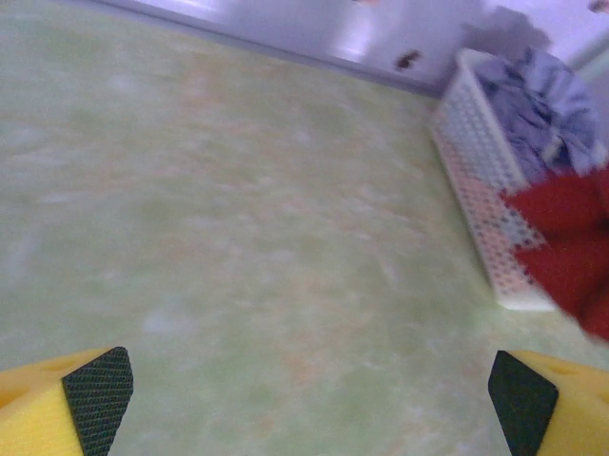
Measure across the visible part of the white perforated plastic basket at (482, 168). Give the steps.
Real span ~ 29.1 cm
Edge pixels: (456, 75), (522, 309)
Span in pixels = sqrt((522 - 456)**2 + (309 - 75)**2) = 243 px
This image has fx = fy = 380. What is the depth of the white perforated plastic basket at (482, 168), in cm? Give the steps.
Distance = focal length * real span / span in pixels = 380 * 29.1 / 243 = 45.5 cm
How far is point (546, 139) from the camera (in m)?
0.496
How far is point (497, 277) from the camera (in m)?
0.435
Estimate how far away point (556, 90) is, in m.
0.516
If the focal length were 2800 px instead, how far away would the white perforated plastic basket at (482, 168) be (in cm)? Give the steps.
Distance = focal length * real span / span in pixels = 2800 * 29.1 / 243 = 335.3 cm
